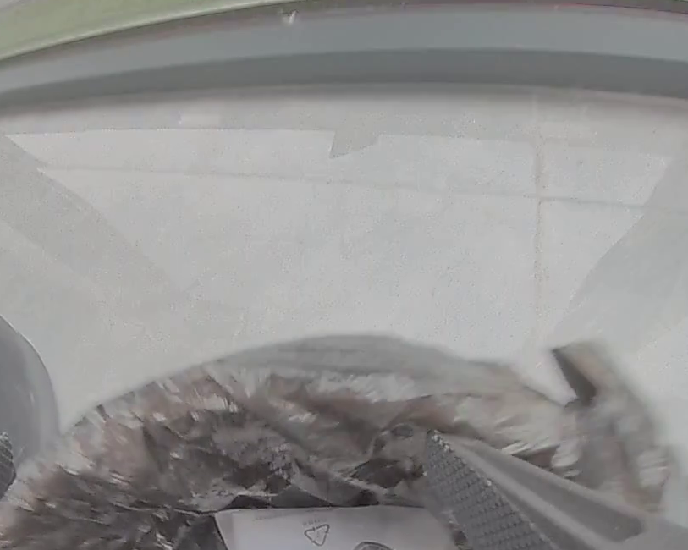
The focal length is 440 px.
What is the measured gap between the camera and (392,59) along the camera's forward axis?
41.7 cm

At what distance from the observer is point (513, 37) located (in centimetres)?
38.6

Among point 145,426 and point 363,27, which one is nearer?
point 145,426

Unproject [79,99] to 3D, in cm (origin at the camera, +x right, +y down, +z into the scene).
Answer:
(-38.5, -26.2, 53.9)

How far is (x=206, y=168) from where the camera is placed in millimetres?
448

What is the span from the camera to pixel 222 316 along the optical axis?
0.38 metres

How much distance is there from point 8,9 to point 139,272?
50.4cm

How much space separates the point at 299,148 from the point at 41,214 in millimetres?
347

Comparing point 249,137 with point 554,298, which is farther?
point 249,137

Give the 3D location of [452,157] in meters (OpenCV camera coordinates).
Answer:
(0.102, -0.104, 0.404)

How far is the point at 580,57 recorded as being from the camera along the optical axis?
0.37 meters

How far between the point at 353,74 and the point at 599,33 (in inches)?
9.78

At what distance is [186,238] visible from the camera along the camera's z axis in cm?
41.8

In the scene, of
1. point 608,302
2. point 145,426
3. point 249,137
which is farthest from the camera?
point 249,137

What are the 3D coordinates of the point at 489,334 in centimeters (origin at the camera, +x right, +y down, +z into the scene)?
(11.2, 4.6, 34.4)

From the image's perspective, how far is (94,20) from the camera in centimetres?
49.2

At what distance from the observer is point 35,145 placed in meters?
0.53

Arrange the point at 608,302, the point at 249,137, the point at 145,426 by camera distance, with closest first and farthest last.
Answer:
the point at 145,426 < the point at 608,302 < the point at 249,137

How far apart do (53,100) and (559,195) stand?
27.01 inches

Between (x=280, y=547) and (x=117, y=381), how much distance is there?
27.9cm

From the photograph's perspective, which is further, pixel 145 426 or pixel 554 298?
pixel 554 298

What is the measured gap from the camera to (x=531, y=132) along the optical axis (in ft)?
1.31

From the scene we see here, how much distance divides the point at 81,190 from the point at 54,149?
118 mm
